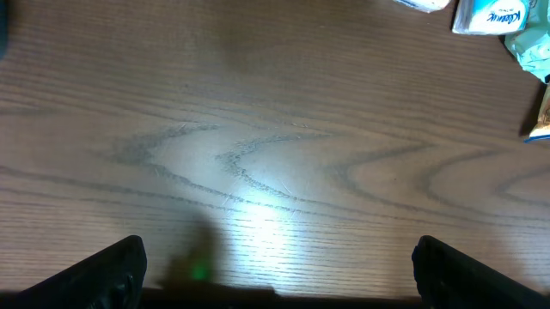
viewer distance to the point at [161, 134]: 27 cm
depth at the point at [84, 184]: 27 cm
the point at [308, 101] range from camera: 27 cm
the point at [338, 102] observed depth: 27 cm
depth of the point at [353, 172]: 29 cm
depth to the point at [58, 19]: 23 cm
the point at [17, 231] z distance from camera: 28 cm
